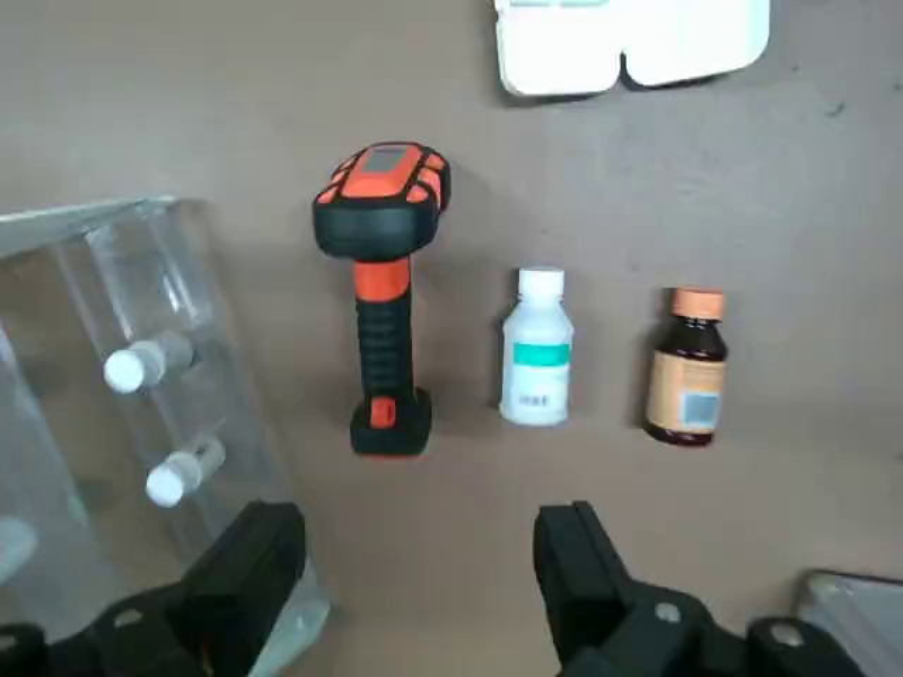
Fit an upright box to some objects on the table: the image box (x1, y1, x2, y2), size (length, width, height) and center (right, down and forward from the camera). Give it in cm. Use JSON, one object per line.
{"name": "orange black barcode scanner", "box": [313, 142, 450, 457], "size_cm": [18.4, 6.4, 10.2], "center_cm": [-3.8, -2.6, 33.6]}
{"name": "white plastic bottle", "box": [501, 267, 574, 426], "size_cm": [9.8, 4.3, 4.4], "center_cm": [5.7, 0.2, 36.2]}
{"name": "brown medicine bottle", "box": [646, 288, 728, 447], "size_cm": [9.8, 4.1, 4.2], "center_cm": [15.2, 1.5, 35.6]}
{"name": "white plastic bottle", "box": [104, 331, 195, 394], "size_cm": [3.1, 2.9, 5.5], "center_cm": [-21.2, 1.6, 38.8]}
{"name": "white plastic bottle", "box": [145, 436, 226, 508], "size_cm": [3.0, 2.9, 6.0], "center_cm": [-19.3, 9.5, 40.2]}

